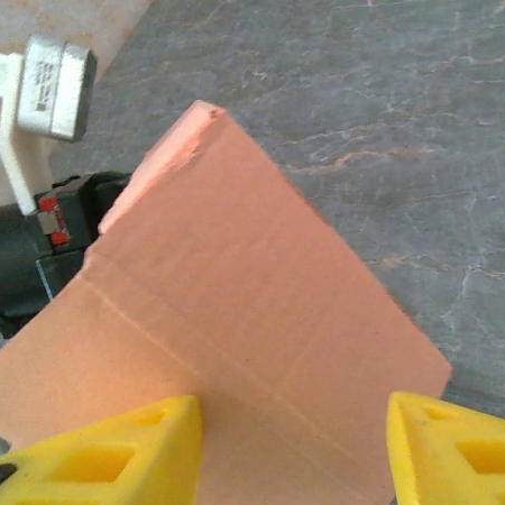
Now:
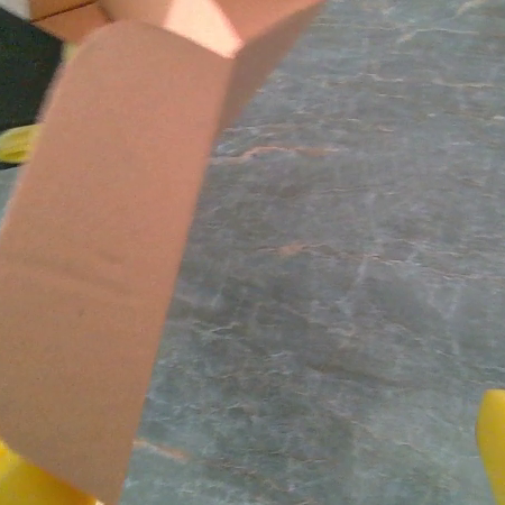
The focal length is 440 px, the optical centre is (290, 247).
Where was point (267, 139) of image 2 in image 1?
[359, 143]
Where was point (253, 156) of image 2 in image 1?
[346, 163]
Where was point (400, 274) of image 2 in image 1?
out of view
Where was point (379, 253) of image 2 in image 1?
[483, 264]
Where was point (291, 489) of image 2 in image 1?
hidden
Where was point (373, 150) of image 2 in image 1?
[471, 149]
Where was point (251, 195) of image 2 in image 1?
[348, 206]
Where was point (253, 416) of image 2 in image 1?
hidden
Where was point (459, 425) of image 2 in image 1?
out of view
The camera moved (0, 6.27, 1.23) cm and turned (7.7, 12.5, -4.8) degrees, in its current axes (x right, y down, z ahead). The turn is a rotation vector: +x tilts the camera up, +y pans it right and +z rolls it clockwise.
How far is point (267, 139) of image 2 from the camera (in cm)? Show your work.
In image 1: (359, 143)
Lens distortion: small
Corrected for the turn = (359, 143) rotated by (-7.7, -12.5, 4.8) degrees = (268, 207)
Shift in y = 207 - 139 = 68 px
Pixels from centre = 207 - 247 = -40 px
Depth = (focal length · move down - pixels from centre · move ahead) / shift = (440 · 6.27 - (-40) · 1.23) / 68 = (2758.8 - (-49.2)) / 68 = 2808 / 68 = 41.3 cm
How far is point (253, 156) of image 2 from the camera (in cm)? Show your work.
In image 1: (346, 163)
Lens distortion: small
Corrected for the turn = (346, 163) rotated by (-7.7, -12.5, 4.8) degrees = (254, 224)
Shift in y = 224 - 156 = 68 px
Pixels from centre = 224 - 247 = -23 px
Depth = (focal length · move down - pixels from centre · move ahead) / shift = (440 · 6.27 - (-23) · 1.23) / 68 = (2758.8 - (-28.29)) / 68 = 2787.09 / 68 = 41.0 cm
